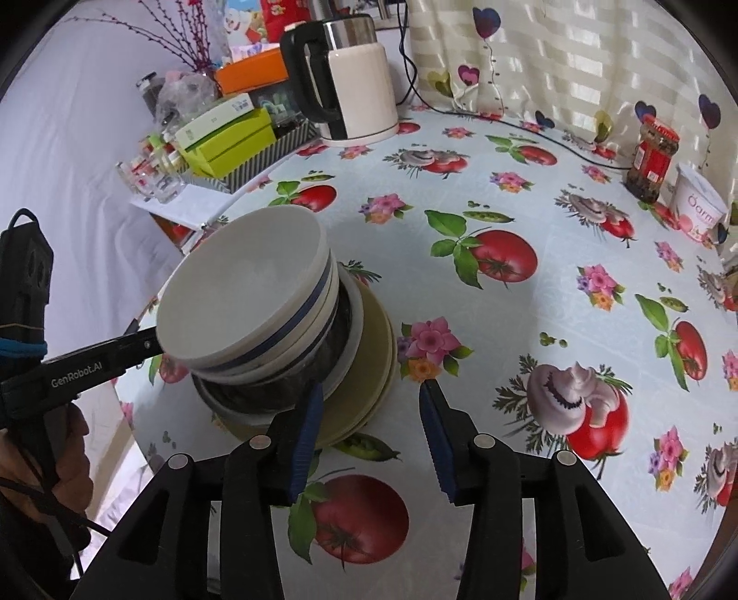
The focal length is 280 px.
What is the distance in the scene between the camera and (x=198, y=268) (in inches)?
6.16

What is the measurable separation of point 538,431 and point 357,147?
1.505ft

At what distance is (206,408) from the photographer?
8.60 inches

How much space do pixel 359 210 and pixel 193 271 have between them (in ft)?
0.688

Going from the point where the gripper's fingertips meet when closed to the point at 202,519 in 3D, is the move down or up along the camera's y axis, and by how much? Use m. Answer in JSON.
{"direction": "down", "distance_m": 0.020}

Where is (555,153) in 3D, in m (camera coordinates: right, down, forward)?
(0.306, -0.262, 0.334)

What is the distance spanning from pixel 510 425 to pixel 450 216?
8.43 inches

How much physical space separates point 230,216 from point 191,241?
590mm

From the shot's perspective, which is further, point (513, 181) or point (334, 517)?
point (513, 181)

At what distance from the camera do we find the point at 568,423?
0.509 feet

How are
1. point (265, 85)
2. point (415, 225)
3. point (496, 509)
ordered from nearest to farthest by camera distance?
point (496, 509), point (415, 225), point (265, 85)

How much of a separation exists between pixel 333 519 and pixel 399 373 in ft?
0.385

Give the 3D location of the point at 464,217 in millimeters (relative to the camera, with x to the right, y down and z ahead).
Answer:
(102, -102, 277)

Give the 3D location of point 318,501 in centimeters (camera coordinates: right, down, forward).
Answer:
(-3.5, 13.1, 16.4)

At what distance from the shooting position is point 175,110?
1.787ft

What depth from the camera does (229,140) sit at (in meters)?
0.392

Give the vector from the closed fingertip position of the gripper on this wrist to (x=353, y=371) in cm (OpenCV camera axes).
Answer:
(-1.1, 0.0, 5.0)

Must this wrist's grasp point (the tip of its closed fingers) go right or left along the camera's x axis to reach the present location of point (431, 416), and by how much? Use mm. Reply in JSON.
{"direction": "right", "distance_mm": 22}

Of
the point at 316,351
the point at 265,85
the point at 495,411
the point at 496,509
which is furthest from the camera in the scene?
the point at 265,85

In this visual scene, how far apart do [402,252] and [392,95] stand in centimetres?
33.3

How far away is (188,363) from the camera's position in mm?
107

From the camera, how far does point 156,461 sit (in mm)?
195

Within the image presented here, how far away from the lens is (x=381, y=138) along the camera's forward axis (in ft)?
1.352

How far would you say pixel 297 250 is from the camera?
136 millimetres

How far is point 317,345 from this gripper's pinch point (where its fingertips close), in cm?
3.6

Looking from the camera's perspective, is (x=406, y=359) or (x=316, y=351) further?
(x=406, y=359)
